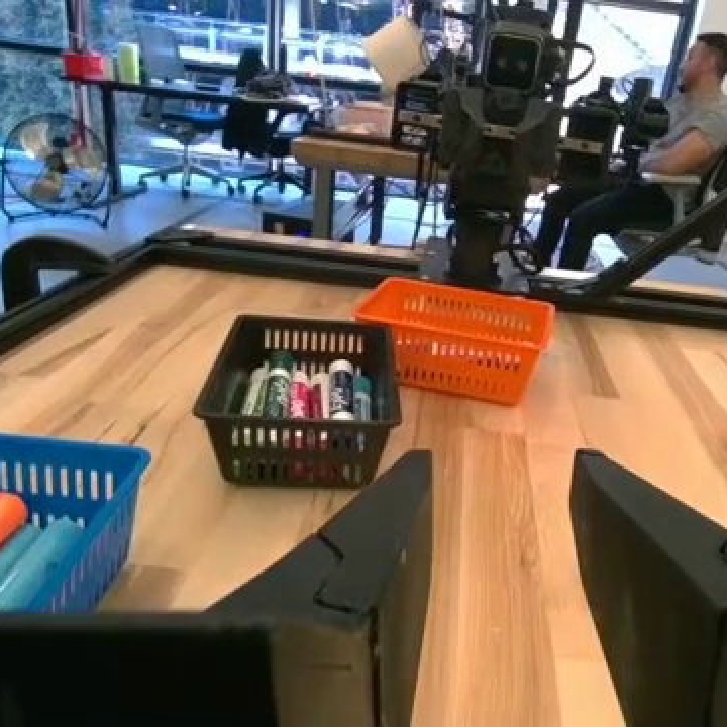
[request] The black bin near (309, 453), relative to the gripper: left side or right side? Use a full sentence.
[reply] To grasp the black bin near (309, 453), the jaws have to slide left.
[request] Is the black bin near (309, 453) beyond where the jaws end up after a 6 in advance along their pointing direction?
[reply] Yep
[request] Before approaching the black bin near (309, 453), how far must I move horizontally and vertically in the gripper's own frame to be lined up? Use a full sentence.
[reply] The alignment correction needed for the black bin near (309, 453) in the gripper's own frame is 3.5 in left and 4.6 in down.
